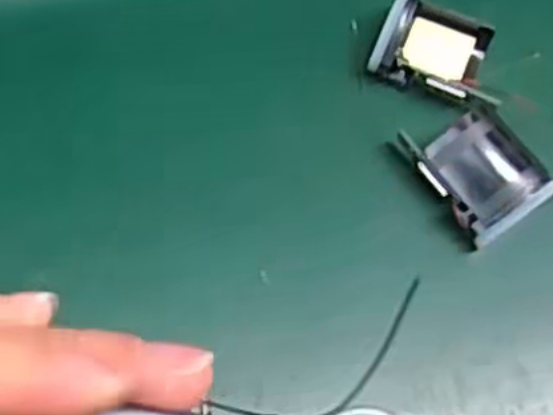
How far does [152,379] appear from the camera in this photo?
0.423 feet

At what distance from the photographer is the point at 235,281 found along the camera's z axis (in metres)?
0.334

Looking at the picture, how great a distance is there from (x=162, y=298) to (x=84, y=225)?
41 mm

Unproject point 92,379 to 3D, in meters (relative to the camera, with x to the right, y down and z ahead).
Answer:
(-0.025, 0.024, 0.123)

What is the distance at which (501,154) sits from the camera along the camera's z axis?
336 millimetres

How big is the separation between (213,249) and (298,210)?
0.035m

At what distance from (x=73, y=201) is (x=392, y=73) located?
0.134 metres

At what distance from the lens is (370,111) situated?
1.167 feet

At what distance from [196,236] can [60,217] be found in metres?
0.052

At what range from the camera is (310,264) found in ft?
1.104

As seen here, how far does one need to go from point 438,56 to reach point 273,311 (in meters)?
0.126

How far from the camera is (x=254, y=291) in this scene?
1.091 ft

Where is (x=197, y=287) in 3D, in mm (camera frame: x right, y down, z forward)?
(-30, 29, 333)

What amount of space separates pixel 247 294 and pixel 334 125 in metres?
0.074

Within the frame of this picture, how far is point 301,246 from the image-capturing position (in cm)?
33.9

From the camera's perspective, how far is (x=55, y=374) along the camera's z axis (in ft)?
0.395

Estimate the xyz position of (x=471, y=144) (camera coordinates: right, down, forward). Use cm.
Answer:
(6.9, -2.3, 33.9)

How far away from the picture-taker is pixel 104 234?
336 millimetres
